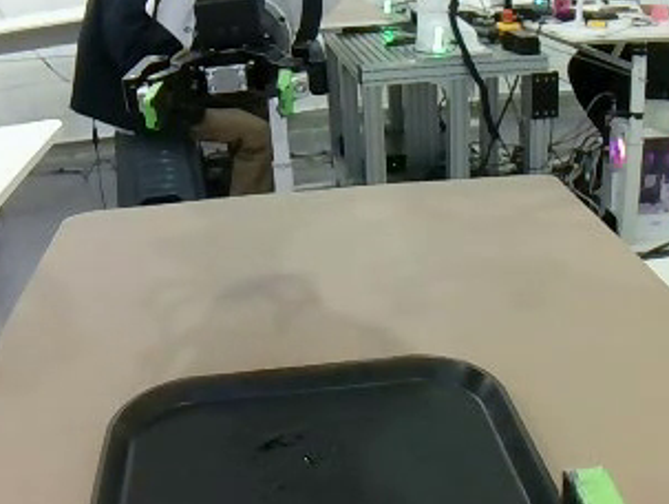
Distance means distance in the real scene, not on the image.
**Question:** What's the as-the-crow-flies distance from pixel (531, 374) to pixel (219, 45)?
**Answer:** Somewhere around 339 mm.

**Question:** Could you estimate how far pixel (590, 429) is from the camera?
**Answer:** Pixel (590, 429) sits about 493 mm away.

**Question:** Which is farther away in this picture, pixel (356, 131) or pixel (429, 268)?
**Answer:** Looks like pixel (356, 131).

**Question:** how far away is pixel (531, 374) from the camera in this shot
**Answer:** Around 557 mm.

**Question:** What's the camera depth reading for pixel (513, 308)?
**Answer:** The camera is 648 mm from pixel (513, 308).

